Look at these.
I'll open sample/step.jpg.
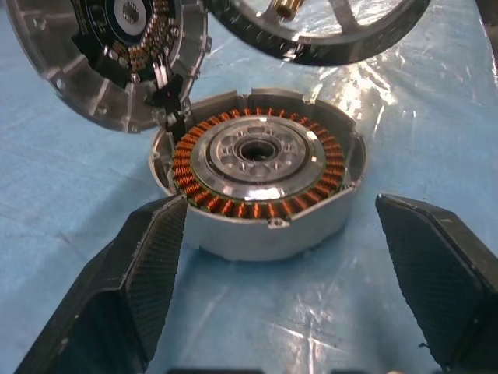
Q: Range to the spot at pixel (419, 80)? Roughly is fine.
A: 25 cm
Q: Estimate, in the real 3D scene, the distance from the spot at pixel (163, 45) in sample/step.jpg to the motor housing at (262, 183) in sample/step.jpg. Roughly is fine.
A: 8 cm
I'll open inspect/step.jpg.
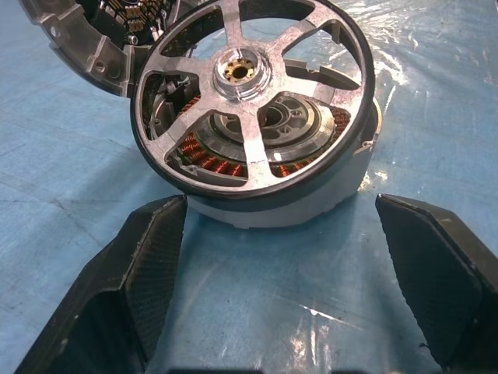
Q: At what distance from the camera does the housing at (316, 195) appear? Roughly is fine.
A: 11 cm
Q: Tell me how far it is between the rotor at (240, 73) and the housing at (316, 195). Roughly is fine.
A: 5 cm
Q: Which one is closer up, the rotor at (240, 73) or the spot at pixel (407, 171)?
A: The rotor at (240, 73)
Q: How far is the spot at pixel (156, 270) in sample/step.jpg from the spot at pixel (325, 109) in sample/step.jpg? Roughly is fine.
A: 12 cm
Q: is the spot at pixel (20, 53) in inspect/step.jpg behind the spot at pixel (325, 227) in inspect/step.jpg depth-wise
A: Yes
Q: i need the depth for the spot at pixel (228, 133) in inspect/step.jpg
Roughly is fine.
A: 12 cm
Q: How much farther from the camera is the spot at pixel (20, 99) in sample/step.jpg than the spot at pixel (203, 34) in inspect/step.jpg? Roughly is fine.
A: 10 cm
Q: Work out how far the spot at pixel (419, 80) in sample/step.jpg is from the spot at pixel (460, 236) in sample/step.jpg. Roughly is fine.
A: 22 cm
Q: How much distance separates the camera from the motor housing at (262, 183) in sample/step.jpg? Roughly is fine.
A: 12 cm
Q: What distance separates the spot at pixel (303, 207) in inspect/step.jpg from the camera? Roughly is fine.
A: 11 cm
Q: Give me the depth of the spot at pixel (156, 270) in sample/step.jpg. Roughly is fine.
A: 8 cm
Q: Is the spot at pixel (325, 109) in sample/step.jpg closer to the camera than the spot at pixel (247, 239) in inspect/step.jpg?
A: No
